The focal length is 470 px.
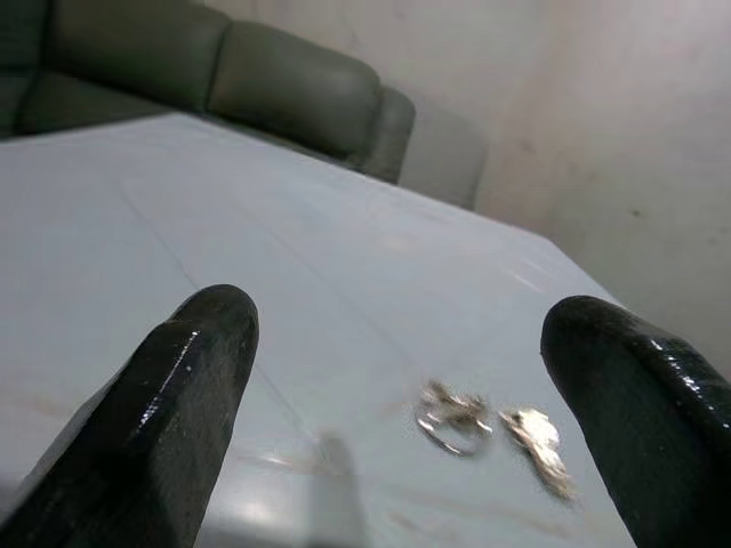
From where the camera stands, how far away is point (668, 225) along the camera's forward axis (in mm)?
900

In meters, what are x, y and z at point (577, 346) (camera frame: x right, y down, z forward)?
(0.040, 0.013, 0.089)

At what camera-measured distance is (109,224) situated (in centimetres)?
34.2

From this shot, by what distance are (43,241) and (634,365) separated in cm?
33.2

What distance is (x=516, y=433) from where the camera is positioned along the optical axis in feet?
0.908

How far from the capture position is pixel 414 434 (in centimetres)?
24.8

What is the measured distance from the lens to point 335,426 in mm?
233

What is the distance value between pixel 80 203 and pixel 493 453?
0.345 meters

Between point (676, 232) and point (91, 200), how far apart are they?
959mm

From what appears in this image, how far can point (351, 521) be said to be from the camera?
0.186 meters

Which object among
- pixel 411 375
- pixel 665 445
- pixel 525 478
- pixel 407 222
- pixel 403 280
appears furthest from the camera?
pixel 407 222

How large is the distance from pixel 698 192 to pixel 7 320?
103.5 centimetres

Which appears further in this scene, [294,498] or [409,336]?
[409,336]

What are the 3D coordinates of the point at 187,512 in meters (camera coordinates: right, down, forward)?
(-0.028, 0.036, 0.070)

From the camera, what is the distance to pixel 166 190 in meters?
0.450

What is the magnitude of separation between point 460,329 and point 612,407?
1.048ft

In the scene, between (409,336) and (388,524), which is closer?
(388,524)

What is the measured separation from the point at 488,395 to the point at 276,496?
17.0 centimetres

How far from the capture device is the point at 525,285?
0.594 meters

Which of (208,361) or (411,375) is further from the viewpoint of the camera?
(411,375)

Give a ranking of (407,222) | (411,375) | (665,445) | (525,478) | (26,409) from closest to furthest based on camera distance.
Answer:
(665,445) < (26,409) < (525,478) < (411,375) < (407,222)

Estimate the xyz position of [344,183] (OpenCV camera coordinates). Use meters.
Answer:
(-0.044, -0.158, 0.776)

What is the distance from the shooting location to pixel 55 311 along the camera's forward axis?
0.771 feet
